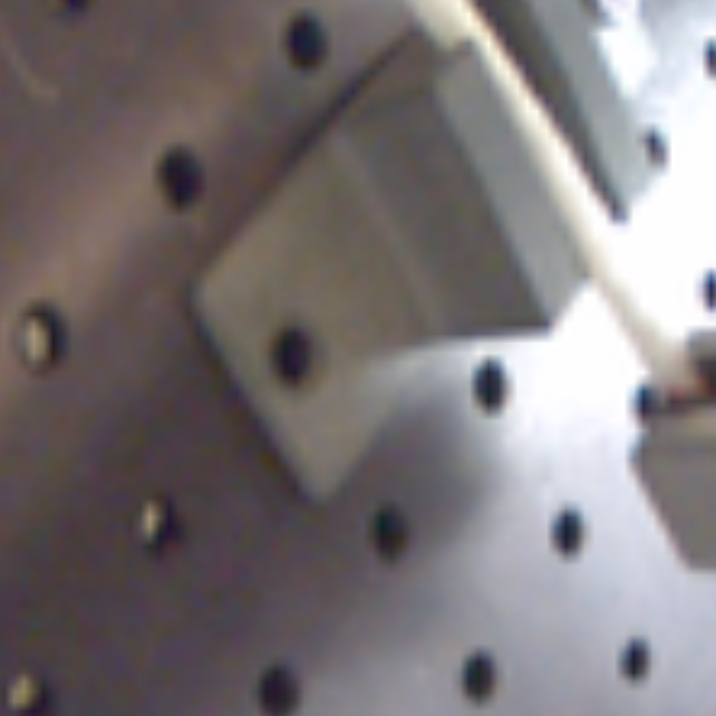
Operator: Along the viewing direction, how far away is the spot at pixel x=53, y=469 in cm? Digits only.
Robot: 12.6
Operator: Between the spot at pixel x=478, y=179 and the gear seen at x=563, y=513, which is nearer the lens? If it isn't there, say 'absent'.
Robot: absent
